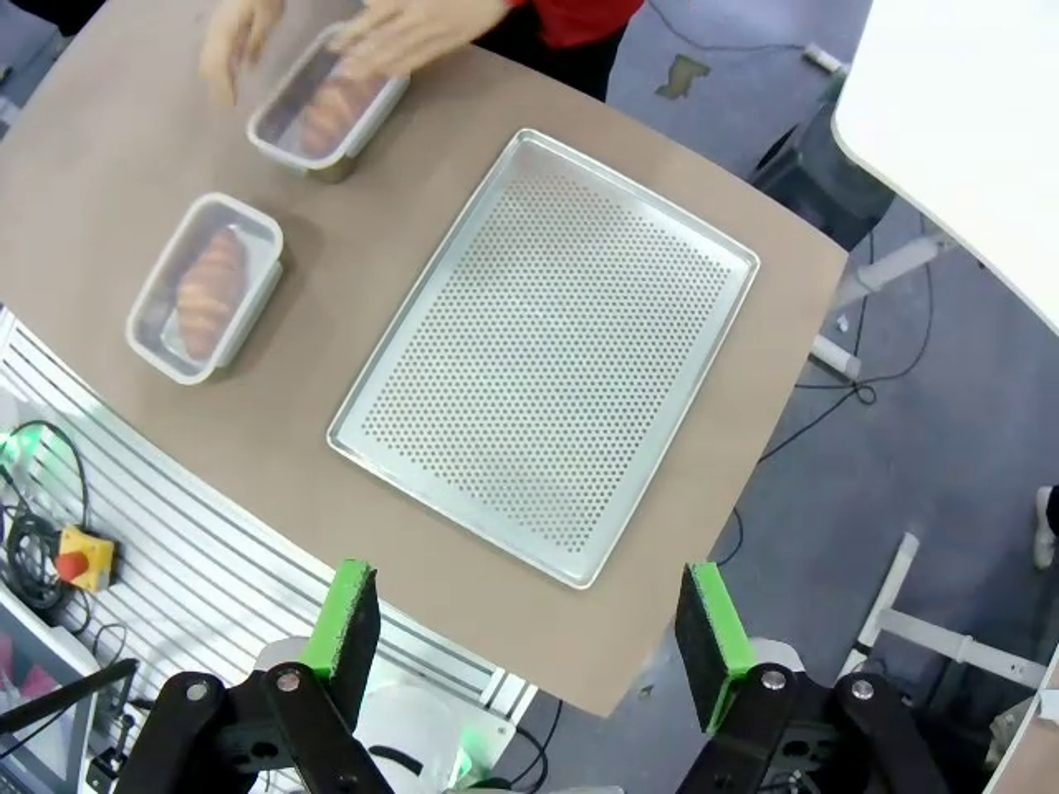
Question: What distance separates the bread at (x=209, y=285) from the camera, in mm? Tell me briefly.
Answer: The camera is separated from the bread at (x=209, y=285) by 574 millimetres.

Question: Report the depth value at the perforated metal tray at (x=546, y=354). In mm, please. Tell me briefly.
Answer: The perforated metal tray at (x=546, y=354) lies at roughly 610 millimetres from the camera.

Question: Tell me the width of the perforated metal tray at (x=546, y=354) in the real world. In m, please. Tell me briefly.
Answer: The perforated metal tray at (x=546, y=354) measures 0.309 metres across.

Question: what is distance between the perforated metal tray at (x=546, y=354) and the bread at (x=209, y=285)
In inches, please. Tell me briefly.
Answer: The distance from the perforated metal tray at (x=546, y=354) to the bread at (x=209, y=285) is 14.7 inches.

